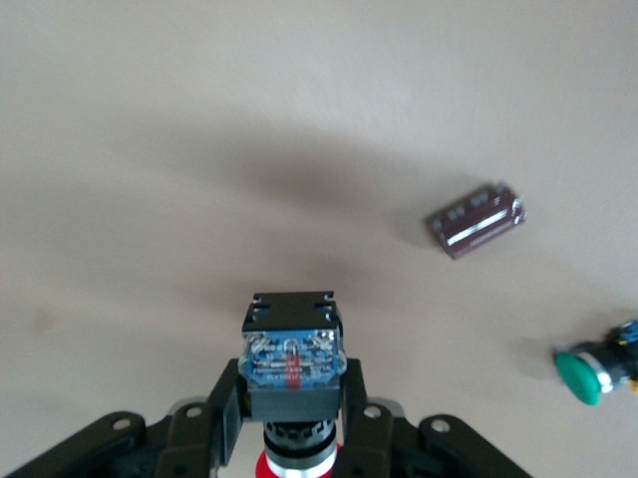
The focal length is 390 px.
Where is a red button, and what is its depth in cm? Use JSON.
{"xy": [294, 371], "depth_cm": 13.8}
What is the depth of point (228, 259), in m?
0.27
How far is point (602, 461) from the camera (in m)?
0.32
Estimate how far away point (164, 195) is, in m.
0.26
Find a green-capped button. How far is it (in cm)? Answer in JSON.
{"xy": [580, 374], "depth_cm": 26.7}
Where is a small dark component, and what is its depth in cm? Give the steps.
Position in the image: (478, 220)
Edges: (437, 240), (517, 196)
Apparent size = √((517 - 437)² + (240 - 196)²) = 91 px
Actual size ≈ 5.4 cm
Distance = focal length · actual size / apparent size = 390 · 5.4 / 91 = 23.1 cm
